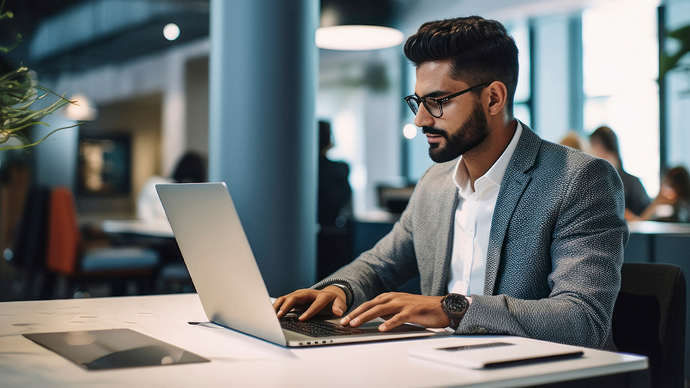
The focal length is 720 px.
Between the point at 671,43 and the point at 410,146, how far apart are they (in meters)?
3.90

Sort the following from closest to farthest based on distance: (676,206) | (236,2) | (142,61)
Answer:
(236,2) → (676,206) → (142,61)

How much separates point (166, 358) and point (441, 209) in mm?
930

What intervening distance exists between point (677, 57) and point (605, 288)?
126 inches

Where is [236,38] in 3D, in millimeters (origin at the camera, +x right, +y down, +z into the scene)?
(-398, -570, 2631)

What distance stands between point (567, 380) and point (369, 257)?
0.97 meters

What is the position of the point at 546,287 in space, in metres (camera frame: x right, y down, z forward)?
(0.45, 0.21, 1.60)

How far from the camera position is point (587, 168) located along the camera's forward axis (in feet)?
5.19

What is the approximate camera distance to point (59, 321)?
1.45m

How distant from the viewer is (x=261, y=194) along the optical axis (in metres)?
2.64

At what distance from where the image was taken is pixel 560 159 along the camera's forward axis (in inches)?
64.6

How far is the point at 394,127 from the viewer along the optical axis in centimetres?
1024

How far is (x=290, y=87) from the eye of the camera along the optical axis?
8.70 feet

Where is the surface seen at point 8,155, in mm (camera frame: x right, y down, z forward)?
(-4530, -521, 9756)

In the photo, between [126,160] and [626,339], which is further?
[126,160]

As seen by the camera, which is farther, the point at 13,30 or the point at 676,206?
the point at 13,30

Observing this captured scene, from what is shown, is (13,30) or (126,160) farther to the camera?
(126,160)

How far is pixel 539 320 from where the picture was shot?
4.34ft

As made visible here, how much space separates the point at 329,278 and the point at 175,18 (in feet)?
28.0

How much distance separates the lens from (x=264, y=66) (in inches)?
103

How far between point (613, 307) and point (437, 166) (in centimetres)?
69

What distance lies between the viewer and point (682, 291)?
1.51 meters

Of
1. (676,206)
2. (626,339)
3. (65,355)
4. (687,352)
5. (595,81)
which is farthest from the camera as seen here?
(595,81)
